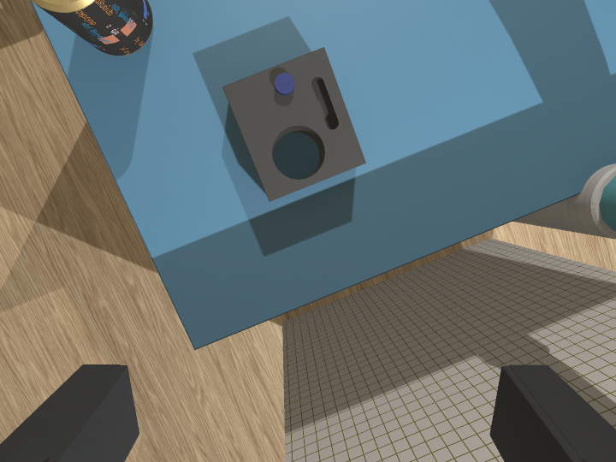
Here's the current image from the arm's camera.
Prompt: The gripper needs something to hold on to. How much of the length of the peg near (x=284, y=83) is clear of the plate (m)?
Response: 0.008 m

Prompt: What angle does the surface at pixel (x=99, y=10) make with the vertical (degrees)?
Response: 0 deg

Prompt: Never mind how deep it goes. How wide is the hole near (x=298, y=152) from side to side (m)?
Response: 0.053 m

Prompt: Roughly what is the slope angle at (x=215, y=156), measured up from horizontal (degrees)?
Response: 0 deg

